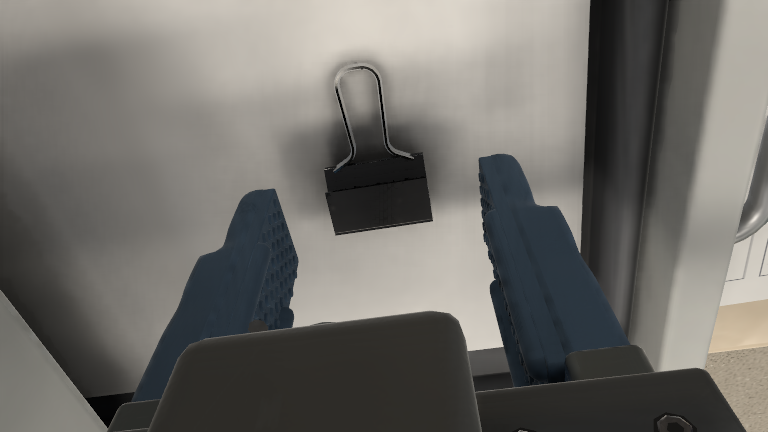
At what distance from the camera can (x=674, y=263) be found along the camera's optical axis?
0.514 ft

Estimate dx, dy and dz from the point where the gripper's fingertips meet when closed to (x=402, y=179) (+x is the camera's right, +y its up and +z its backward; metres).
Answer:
(0.006, 0.010, -0.009)

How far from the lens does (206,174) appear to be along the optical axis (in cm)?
17.7

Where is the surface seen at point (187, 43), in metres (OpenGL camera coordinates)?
(-0.057, 0.050, -0.153)

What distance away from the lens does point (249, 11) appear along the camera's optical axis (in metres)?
0.148

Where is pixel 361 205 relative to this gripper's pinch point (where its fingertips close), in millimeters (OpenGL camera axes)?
(-7, 2, -8)

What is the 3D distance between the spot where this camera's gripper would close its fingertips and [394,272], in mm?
49

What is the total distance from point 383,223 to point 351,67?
49 millimetres

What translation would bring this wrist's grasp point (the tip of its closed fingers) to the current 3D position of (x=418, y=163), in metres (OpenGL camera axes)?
(0.011, 0.015, -0.008)

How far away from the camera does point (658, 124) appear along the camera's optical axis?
153mm

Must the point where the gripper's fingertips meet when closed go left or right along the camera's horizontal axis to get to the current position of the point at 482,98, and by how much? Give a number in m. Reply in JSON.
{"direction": "right", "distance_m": 0.031}

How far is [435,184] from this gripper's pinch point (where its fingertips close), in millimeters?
30

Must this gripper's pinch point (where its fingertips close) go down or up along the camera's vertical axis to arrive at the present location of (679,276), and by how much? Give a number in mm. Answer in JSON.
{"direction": "down", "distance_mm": 19}

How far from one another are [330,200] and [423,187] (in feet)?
0.097

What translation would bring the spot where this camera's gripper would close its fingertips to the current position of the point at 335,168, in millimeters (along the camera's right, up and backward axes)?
(-15, 14, -10)

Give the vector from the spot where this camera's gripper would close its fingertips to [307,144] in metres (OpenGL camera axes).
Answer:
(-0.025, 0.022, -0.013)

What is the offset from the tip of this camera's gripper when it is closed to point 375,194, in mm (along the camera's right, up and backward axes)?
(-2, 6, -6)

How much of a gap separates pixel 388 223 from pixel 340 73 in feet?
0.160

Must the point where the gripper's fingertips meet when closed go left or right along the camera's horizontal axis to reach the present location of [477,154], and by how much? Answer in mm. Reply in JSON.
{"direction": "right", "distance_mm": 31}

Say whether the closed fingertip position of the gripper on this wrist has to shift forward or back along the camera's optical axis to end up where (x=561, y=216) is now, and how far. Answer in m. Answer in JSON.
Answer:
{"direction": "back", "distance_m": 0.041}
